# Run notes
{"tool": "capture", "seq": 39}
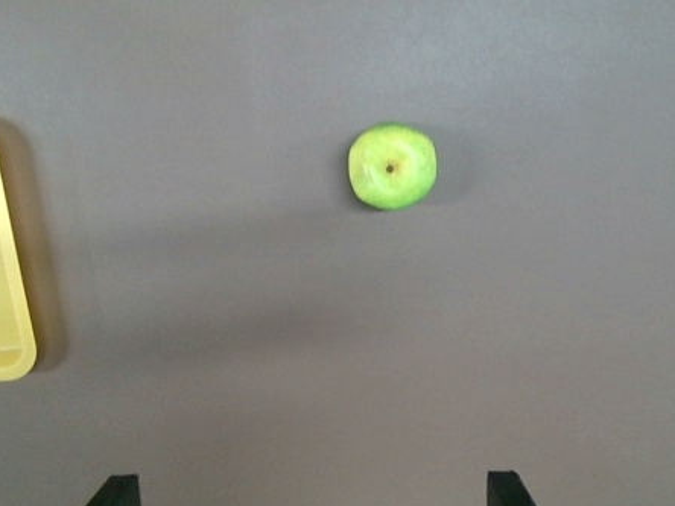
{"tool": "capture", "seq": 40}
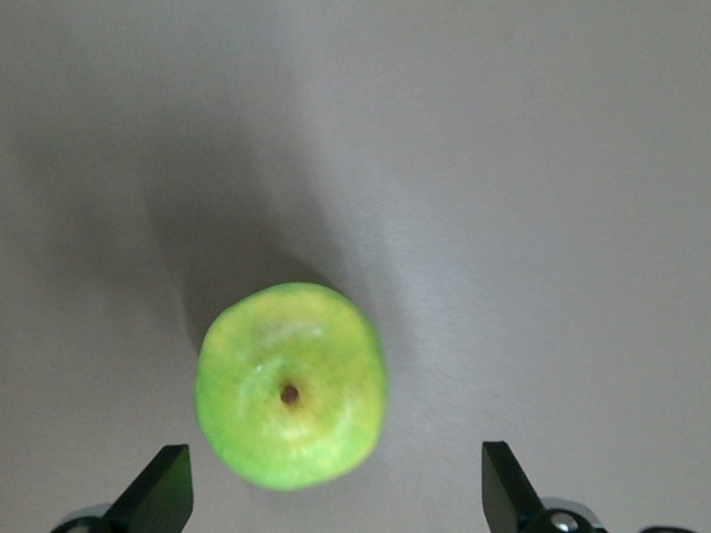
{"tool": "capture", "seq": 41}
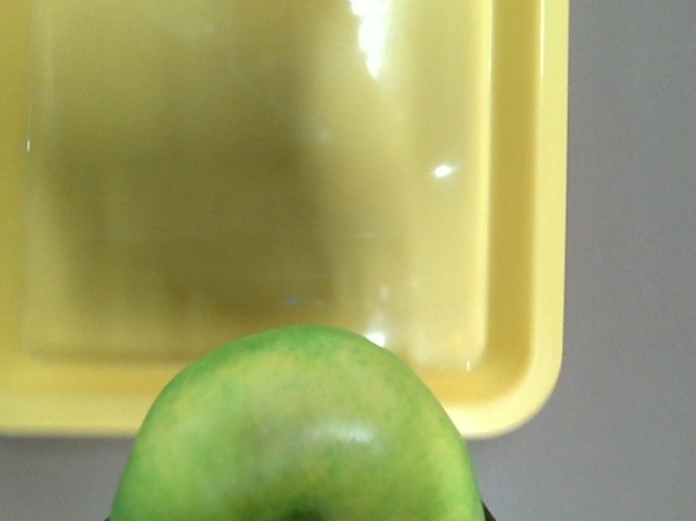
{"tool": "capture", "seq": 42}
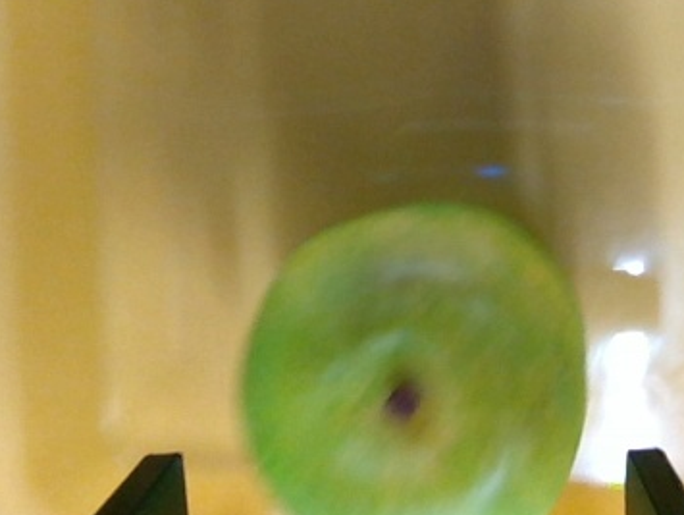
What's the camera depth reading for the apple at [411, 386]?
Depth: 14.4 cm.
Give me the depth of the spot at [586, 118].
19.4 cm, roughly.
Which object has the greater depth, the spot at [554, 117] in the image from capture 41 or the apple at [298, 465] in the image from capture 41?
The spot at [554, 117] in the image from capture 41 is further.
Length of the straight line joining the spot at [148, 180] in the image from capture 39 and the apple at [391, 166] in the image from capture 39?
I'd say 24.5 cm.
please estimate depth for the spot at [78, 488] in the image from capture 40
23.4 cm, roughly.
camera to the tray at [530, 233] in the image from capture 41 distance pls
The depth is 23.0 cm.
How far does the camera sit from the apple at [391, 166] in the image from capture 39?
I'd estimate 49.1 cm.
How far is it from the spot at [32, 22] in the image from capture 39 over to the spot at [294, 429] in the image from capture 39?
Around 47.2 cm, point to point.
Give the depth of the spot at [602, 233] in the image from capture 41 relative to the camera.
About 25.9 cm from the camera.
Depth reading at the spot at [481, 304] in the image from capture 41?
24.7 cm, roughly.
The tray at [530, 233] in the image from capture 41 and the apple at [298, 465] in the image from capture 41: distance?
Around 17.0 cm, point to point.
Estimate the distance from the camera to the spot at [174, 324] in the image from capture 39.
Approximately 60.9 cm.
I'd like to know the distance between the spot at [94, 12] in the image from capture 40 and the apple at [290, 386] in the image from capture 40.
I get 18.9 cm.
